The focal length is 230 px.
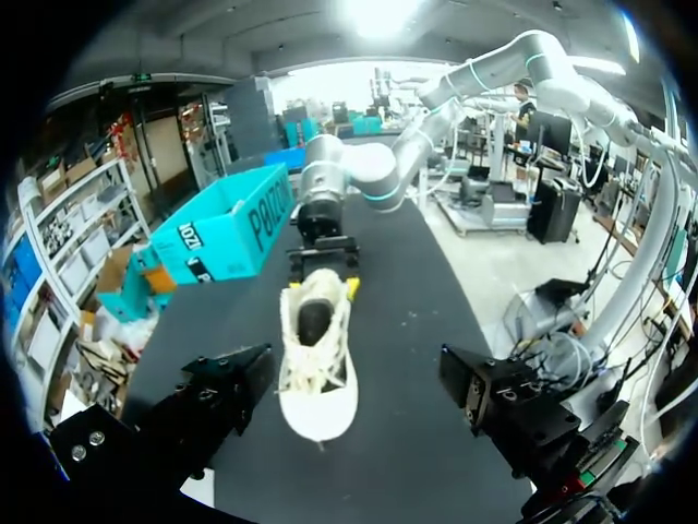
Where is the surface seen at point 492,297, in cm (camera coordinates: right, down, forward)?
(86.3, 18.3, 126.4)

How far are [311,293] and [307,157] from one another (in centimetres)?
31.6

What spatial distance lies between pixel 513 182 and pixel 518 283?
0.947 m

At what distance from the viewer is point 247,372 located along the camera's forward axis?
0.244 feet

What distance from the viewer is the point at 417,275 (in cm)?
43.3

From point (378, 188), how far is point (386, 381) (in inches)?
14.85

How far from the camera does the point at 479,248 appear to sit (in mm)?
1657

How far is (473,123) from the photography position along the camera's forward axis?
2.885 meters

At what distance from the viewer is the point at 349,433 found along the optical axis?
0.227 metres

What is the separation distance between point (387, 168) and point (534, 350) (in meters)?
0.973

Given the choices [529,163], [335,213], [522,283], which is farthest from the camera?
[529,163]

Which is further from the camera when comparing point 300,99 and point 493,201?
point 300,99

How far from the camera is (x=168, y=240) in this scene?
1.331 feet

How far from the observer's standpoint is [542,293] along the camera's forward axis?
787 millimetres

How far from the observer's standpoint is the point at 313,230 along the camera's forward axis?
0.381 m

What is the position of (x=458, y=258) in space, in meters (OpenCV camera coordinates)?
(0.768, -0.076, 1.598)

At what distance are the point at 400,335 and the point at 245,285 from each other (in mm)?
339

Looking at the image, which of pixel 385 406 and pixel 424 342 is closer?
pixel 385 406

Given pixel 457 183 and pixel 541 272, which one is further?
pixel 457 183

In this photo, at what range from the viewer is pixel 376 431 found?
22.6 cm

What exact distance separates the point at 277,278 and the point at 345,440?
343 millimetres

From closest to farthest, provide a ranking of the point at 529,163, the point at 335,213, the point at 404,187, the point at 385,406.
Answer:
the point at 385,406 → the point at 335,213 → the point at 404,187 → the point at 529,163

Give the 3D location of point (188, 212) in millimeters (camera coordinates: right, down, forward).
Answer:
(-504, -169, 548)
